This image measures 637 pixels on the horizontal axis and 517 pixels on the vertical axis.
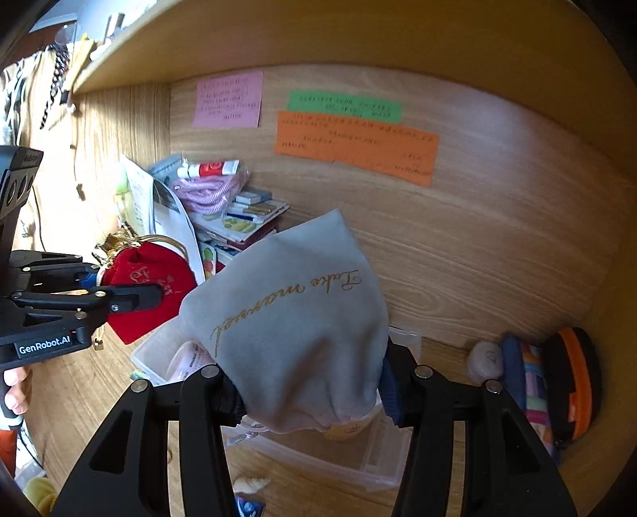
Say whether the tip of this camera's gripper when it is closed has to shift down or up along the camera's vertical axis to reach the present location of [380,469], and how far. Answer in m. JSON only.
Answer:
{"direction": "down", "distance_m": 0.169}

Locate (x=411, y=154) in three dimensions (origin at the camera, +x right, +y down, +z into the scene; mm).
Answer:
(110, -124, 244)

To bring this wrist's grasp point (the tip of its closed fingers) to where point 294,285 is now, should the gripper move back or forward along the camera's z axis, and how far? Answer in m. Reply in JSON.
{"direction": "back", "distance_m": 0.031}

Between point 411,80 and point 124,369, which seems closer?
point 411,80

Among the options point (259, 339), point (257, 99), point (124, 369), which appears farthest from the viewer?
point (257, 99)

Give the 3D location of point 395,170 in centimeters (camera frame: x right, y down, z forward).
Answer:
(9.4, -10.9, 26.2)

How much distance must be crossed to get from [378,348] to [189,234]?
259 millimetres

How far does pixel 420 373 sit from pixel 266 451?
20.4 cm

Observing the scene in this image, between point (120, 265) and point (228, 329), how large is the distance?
110 mm

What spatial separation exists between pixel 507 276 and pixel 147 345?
42.5 cm

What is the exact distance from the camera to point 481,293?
10.82 inches

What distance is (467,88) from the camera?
0.568ft

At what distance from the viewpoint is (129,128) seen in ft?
0.96

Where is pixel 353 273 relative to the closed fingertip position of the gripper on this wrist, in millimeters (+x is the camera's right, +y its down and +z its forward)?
(18, -32, -11)

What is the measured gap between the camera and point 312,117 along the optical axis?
271 millimetres

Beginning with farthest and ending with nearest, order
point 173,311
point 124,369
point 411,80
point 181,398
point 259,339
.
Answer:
point 124,369, point 411,80, point 173,311, point 259,339, point 181,398

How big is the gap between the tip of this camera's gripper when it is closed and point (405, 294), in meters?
0.24

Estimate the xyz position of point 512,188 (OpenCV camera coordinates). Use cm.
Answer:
(22.4, -8.6, 20.1)

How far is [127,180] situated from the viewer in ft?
0.88

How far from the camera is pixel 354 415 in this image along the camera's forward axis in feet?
0.28

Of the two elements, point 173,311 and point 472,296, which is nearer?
point 173,311

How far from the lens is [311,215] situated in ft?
1.11

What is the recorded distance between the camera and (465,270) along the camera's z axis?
0.27 m

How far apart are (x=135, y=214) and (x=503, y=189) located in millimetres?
495

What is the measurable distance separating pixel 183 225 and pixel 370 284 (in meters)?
0.24

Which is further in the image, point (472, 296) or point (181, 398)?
point (472, 296)

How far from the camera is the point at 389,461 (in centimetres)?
18.4
